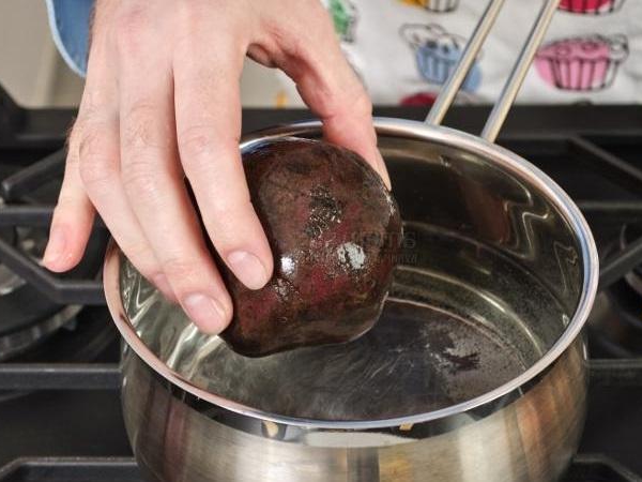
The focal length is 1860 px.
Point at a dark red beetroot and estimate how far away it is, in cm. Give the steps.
Location: (315, 247)
Opposite edges: (297, 346), (332, 145)
Size in the image = sqrt((332 - 297)^2 + (346 - 145)^2) = 204 px
True size ≈ 6.8 cm
Depth = focal length * true size / size in the image = 1860 * 6.8 / 204 = 62.0 cm
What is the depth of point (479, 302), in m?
0.746
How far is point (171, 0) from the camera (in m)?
0.665
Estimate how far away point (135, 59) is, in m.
0.653
